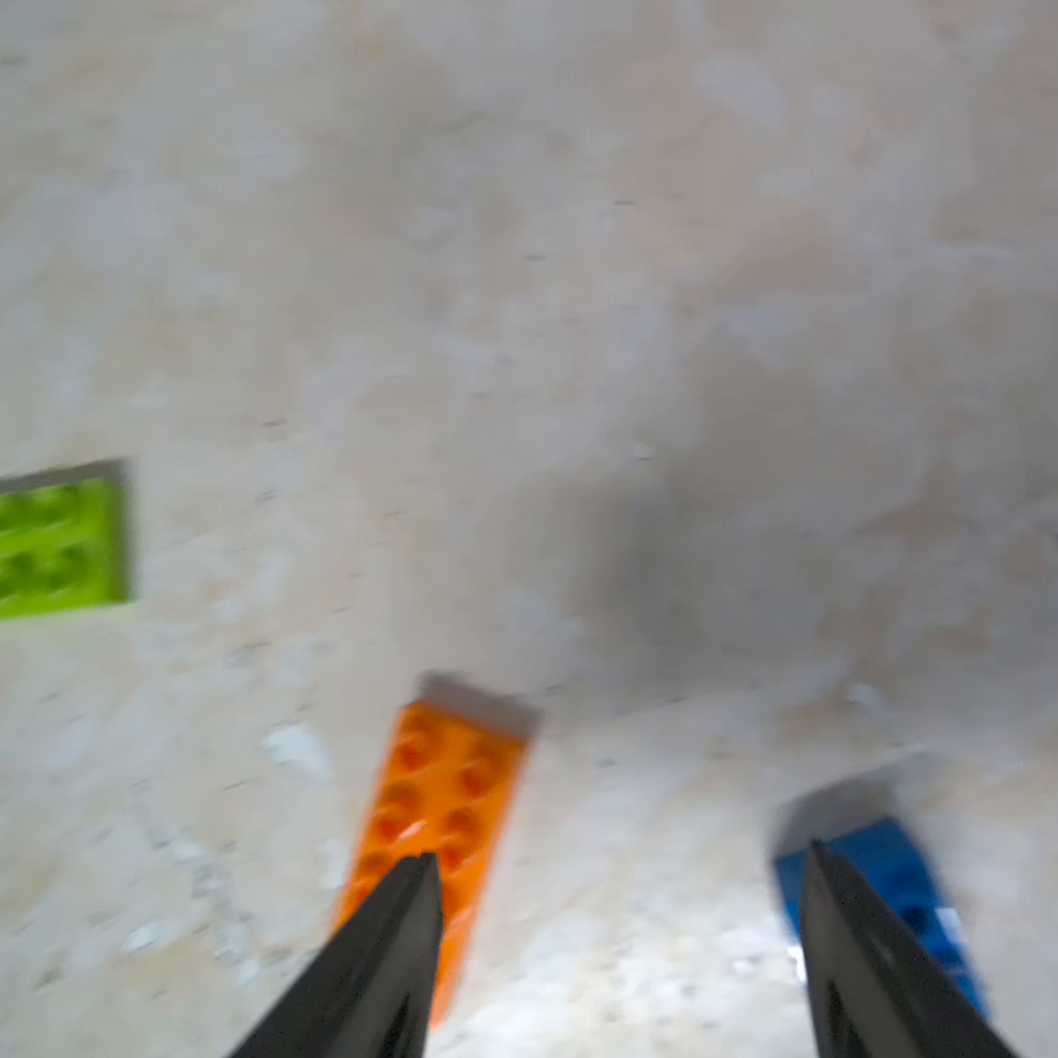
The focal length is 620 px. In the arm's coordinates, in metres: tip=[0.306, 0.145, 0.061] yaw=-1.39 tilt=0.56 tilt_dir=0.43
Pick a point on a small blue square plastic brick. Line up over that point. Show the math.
Small blue square plastic brick: at (878, 847)
Where the gripper would land: (633, 788)
Offset right in the picture ≈ 0.053 m
Offset up in the picture ≈ -0.008 m
Picture right, in the arm's axes = (cos(yaw), sin(yaw)) = (cos(-1.39), sin(-1.39)) = (0.180, -0.984)
Picture up, in the arm's axes = (-sin(yaw), cos(yaw)) = (0.984, 0.180)
Move = offset right × picture right + offset up × picture up = 0.053 × (0.180, -0.984) + (-0.008) × (0.984, 0.180) = (0.002, -0.054) m
New position = tip + move = (0.306, 0.145) + (0.002, -0.054) = (0.308, 0.091) m
Distance to move = √(0.002² + (-0.054)²) = 0.054 m
Lined up before moving (within 0.02 m)? 0.054 ≥ 0.02, so no
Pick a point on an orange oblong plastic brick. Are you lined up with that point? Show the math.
Orange oblong plastic brick: at (449, 778)
Where the gripper would land: (633, 788)
Offset right in the picture ≈ -0.040 m
Offset up in the picture ≈ 0.003 m
Picture right, in the arm's axes = (cos(yaw), sin(yaw)) = (cos(-1.39), sin(-1.39)) = (0.180, -0.984)
Picture up, in the arm's axes = (-sin(yaw), cos(yaw)) = (0.984, 0.180)
Move = offset right × picture right + offset up × picture up = -0.040 × (0.180, -0.984) + 0.003 × (0.984, 0.180) = (-0.004, 0.040) m
New position = tip + move = (0.306, 0.145) + (-0.004, 0.040) = (0.302, 0.185) m
Distance to move = √((-0.004)² + 0.040²) = 0.040 m
Lined up (within 0.02 m)? 0.040 ≥ 0.02, so no
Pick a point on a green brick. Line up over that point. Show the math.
Green brick: at (2, 557)
Where the gripper would land: (633, 788)
Offset right in the picture ≈ -0.161 m
Offset up in the picture ≈ 0.050 m
Picture right, in the arm's axes = (cos(yaw), sin(yaw)) = (cos(-1.39), sin(-1.39)) = (0.180, -0.984)
Picture up, in the arm's axes = (-sin(yaw), cos(yaw)) = (0.984, 0.180)
Move = offset right × picture right + offset up × picture up = -0.161 × (0.180, -0.984) + 0.050 × (0.984, 0.180) = (0.020, 0.167) m
New position = tip + move = (0.306, 0.145) + (0.020, 0.167) = (0.326, 0.312) m
Distance to move = √(0.020² + 0.167²) = 0.168 m
Lined up before moving (within 0.02 m)? 0.168 ≥ 0.02, so no
